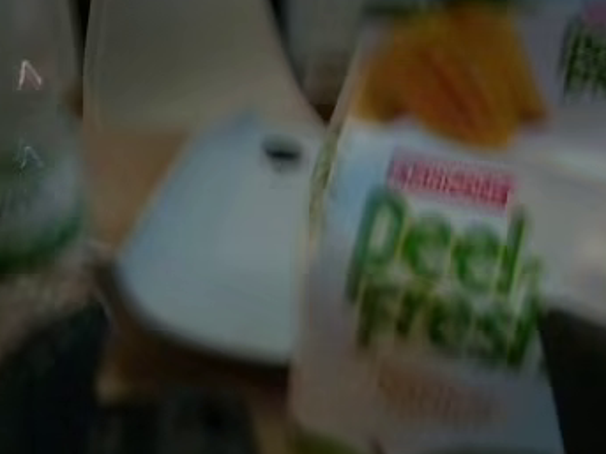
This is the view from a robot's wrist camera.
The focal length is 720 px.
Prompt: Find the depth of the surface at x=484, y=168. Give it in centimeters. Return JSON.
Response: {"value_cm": 15.9}

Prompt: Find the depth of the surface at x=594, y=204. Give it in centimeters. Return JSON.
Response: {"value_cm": 15.2}

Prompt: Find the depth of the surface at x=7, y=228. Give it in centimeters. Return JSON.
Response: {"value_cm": 27.5}

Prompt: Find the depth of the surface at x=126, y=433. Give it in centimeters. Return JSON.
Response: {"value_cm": 27.1}

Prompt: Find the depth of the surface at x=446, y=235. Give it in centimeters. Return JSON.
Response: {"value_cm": 16.0}

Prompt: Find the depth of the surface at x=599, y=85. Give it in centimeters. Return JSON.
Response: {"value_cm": 15.0}

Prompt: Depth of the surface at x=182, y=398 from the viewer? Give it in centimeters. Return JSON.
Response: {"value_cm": 28.5}

